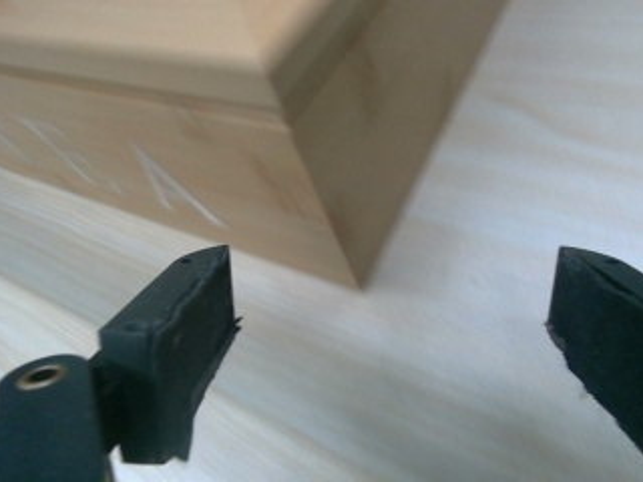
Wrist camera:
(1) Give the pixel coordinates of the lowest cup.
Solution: I can't spot any lowest cup.
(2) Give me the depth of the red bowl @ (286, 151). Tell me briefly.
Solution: I can't spot any red bowl.
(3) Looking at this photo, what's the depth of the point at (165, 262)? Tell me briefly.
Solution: From the viewpoint of this photo, the point at (165, 262) is 7.1 in away.
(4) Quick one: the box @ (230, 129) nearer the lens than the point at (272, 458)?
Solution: yes
